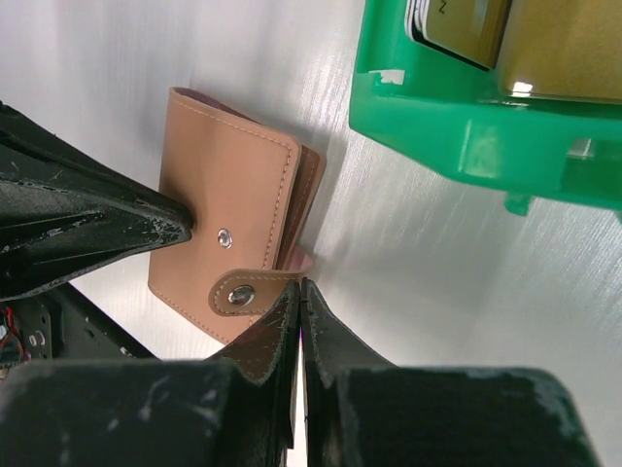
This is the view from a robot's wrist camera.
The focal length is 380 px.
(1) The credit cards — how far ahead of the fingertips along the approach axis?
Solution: 1.4 cm
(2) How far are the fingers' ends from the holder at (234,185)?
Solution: 5.0 cm
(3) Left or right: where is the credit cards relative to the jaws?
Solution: Right
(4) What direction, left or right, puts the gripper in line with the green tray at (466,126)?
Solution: Right
